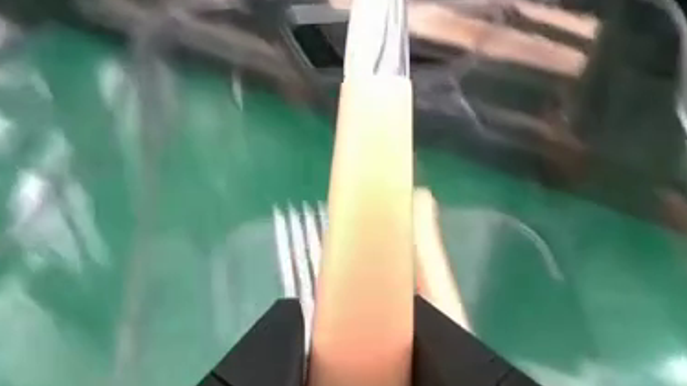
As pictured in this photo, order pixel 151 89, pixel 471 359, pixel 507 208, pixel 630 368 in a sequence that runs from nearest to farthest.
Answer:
pixel 471 359, pixel 630 368, pixel 507 208, pixel 151 89

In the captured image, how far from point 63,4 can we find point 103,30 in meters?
0.032

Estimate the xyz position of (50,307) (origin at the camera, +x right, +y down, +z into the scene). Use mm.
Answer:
(-124, 49, 236)

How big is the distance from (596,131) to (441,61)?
3.24 inches

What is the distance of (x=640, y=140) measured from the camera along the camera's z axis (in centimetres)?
27.4

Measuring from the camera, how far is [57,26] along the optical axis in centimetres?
37.5

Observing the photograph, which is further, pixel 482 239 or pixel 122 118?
pixel 122 118

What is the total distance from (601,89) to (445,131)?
0.233 feet

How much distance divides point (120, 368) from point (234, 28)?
22.3 centimetres

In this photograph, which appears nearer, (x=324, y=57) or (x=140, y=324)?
(x=140, y=324)

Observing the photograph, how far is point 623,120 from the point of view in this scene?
10.81 inches

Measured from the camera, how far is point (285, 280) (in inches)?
9.96

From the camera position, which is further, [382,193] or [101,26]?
[101,26]

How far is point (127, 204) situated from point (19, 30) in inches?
7.07

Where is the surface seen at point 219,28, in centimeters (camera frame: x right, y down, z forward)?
(-7.7, -10.1, 36.5)

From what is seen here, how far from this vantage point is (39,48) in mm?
367

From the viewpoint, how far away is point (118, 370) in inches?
8.64

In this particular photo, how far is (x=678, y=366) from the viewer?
23.5 cm

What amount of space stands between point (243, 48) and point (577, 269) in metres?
0.219

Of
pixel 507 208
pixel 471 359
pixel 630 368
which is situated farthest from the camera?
pixel 507 208

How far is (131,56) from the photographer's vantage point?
364 millimetres

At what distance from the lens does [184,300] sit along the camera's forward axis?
24.4 cm

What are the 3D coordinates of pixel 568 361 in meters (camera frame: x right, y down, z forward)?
(0.084, 0.064, 0.232)
